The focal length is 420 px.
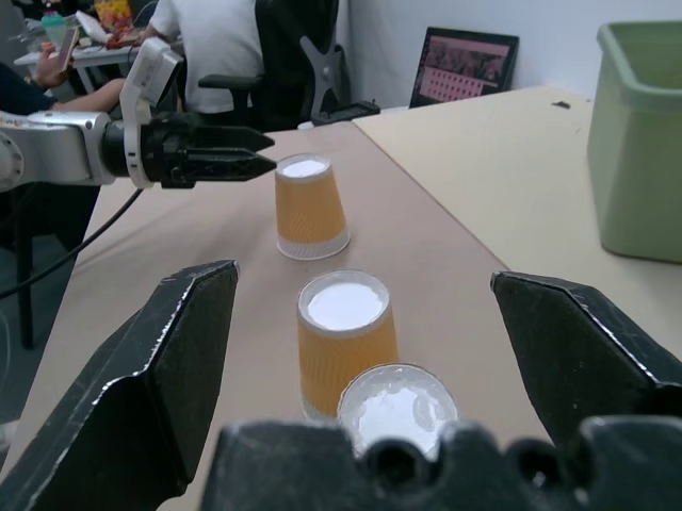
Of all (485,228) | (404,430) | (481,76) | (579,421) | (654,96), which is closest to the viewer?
(579,421)

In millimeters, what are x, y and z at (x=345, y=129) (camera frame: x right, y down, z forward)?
(20, -218, 728)

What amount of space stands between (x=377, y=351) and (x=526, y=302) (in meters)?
0.152

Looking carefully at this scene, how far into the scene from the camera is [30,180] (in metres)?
0.369

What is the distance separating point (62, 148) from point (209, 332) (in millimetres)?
364

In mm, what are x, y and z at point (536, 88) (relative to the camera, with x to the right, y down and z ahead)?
(404, -333, 833)

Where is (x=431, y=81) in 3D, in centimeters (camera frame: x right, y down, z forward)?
(26.8, -48.3, 116.2)

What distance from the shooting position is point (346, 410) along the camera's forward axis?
18.4 centimetres

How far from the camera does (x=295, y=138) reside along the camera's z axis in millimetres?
713

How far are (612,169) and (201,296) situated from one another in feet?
1.241

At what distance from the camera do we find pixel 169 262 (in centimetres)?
42.4

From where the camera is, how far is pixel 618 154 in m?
0.326

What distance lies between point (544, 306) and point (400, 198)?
0.433m

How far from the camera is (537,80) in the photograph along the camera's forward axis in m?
0.792

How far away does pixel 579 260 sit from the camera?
0.381m

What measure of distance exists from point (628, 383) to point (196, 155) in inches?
14.29

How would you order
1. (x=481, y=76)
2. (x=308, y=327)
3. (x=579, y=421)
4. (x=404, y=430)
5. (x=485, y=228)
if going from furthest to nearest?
(x=481, y=76), (x=485, y=228), (x=308, y=327), (x=404, y=430), (x=579, y=421)

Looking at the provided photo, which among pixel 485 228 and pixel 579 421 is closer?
pixel 579 421

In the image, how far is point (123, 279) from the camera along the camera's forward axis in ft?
1.334

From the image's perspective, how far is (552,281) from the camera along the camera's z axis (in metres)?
0.081

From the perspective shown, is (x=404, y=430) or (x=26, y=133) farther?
(x=26, y=133)

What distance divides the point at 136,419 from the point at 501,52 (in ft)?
3.284

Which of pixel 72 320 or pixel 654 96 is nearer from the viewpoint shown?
pixel 654 96
